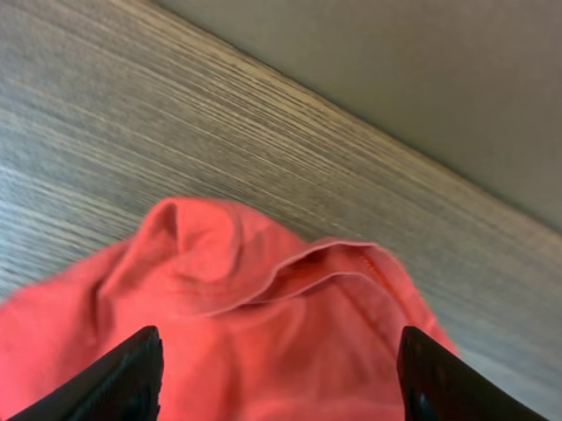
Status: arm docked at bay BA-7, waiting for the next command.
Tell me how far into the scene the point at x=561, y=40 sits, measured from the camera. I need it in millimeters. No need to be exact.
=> 131
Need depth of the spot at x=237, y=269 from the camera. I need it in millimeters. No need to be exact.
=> 161
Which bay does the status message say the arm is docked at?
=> Bay BA-7
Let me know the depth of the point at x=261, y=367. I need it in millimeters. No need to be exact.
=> 160
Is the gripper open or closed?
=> The gripper is open, with its two dark fingers spread well apart.
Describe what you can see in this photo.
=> A crumpled piece of red fabric lies on a wooden surface with visible grain. Two dark gripper fingers reach in from the bottom edge, one on each side. Beyond the edge of the wood, the upper right corner shows a plain, blurry grey-brown area.
